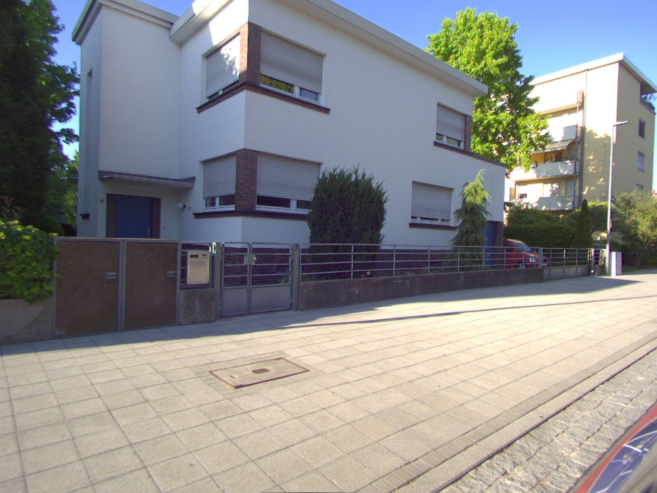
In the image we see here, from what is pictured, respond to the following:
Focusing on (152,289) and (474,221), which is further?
(474,221)

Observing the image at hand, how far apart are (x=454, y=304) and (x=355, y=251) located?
2.36 metres

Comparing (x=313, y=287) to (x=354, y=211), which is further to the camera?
(x=354, y=211)

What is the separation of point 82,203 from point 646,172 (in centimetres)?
4378

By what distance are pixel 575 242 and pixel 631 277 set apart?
346 cm

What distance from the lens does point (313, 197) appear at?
9.53 m

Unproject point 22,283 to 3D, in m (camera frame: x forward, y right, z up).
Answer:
(4.63, -3.60, -0.41)

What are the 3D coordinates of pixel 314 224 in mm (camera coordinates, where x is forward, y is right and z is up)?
(9888, -359, 524)

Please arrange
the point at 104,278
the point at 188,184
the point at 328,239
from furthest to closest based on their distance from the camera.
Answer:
the point at 188,184 → the point at 328,239 → the point at 104,278

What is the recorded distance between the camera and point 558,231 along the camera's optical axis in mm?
21824

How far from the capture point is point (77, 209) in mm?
13721

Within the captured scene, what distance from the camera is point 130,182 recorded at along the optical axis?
480 inches

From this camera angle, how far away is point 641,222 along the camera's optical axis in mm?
29073

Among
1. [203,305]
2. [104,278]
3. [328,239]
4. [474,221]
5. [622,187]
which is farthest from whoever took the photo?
[622,187]

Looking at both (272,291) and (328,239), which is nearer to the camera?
(272,291)

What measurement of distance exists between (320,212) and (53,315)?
5771mm

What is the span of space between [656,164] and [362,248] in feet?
139

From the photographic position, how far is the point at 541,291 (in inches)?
457

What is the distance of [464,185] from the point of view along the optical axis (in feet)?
56.1

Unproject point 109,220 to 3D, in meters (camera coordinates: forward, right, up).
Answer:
(11.85, -6.53, 0.74)

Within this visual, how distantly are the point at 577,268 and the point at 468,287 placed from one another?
31.2ft

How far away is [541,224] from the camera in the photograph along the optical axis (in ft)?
73.5

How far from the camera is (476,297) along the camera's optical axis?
993 cm
